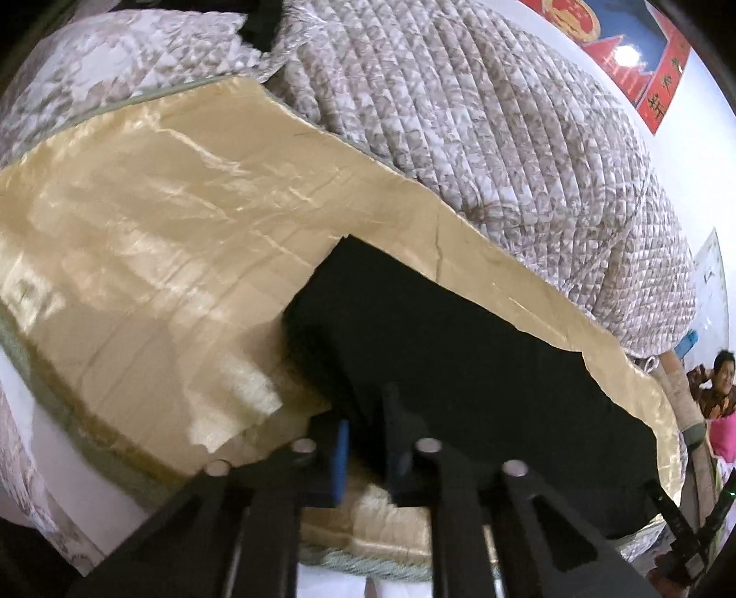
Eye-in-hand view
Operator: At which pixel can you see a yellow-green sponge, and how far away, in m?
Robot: I can't spot any yellow-green sponge.
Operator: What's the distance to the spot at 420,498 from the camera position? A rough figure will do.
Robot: It's about 0.06 meters away.
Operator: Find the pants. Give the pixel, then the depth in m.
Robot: 460,359, 0.18 meters
